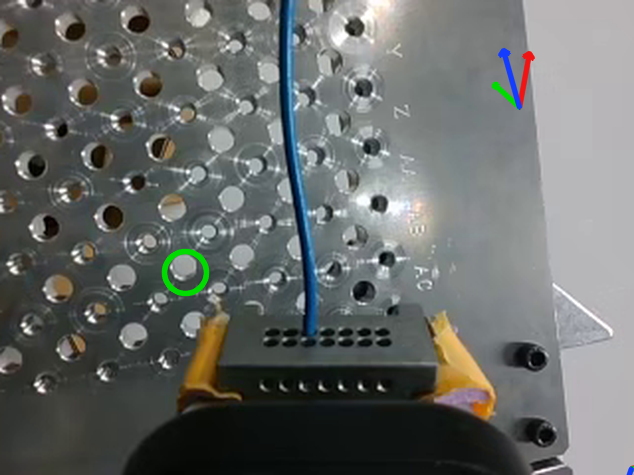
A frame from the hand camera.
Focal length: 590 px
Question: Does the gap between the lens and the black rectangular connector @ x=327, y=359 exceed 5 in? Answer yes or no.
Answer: no

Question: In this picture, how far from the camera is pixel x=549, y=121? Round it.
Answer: Its depth is about 9 in.

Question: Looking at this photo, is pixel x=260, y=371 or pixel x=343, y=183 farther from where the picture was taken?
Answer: Pixel x=343, y=183 is deeper.

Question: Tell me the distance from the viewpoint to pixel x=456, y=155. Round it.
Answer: Roughly 8 in from the viewpoint.

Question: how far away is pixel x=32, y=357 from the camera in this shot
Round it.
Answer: Looks like 8 in.

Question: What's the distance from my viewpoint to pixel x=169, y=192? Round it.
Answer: 8 in.

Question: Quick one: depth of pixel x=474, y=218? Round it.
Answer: Maybe 9 in.

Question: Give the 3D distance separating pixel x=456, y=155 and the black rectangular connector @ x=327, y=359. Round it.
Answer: I get 5 in.

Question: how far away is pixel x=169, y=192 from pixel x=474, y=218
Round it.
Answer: About 4 in.

